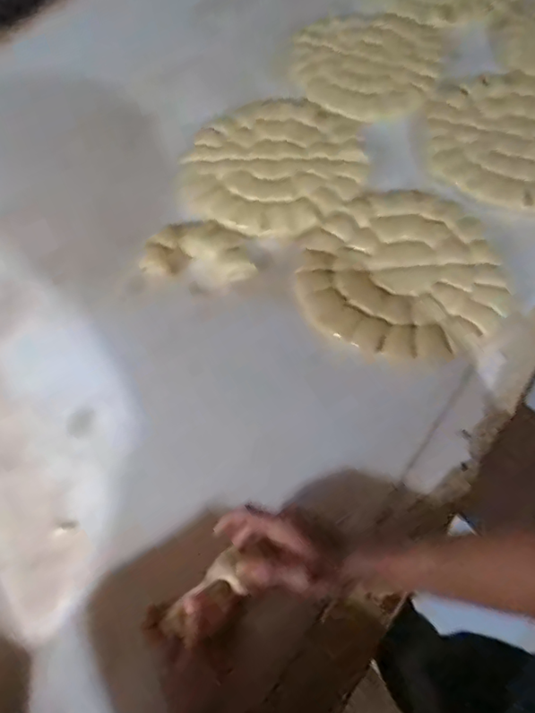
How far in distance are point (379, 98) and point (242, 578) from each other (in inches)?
31.80

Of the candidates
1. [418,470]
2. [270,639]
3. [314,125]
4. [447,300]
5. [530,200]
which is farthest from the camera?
[314,125]

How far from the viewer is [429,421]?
70.4 cm

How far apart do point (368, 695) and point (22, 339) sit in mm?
1193

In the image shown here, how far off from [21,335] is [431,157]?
0.739 meters

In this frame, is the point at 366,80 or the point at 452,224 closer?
the point at 452,224

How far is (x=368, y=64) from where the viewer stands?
3.301 feet

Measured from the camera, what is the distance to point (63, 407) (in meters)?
0.721

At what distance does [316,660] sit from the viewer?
0.531m

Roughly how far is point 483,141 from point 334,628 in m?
0.768

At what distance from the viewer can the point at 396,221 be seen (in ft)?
2.685

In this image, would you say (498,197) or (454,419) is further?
(498,197)

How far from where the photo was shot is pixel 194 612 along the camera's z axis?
51.7 centimetres

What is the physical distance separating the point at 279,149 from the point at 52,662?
0.747 metres

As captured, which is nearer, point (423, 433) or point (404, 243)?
point (423, 433)

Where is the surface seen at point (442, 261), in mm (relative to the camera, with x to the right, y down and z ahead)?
(244, -133, 785)

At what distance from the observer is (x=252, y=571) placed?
0.523m

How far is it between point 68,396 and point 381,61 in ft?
2.549

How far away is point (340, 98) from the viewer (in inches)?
40.89

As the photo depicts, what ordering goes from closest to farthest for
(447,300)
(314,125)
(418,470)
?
1. (418,470)
2. (447,300)
3. (314,125)

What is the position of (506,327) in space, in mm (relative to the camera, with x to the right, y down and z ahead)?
(314, -38, 735)

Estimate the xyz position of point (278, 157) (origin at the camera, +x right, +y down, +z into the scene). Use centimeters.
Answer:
(1.7, -31.5, 89.3)

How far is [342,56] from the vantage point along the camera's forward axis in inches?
40.44
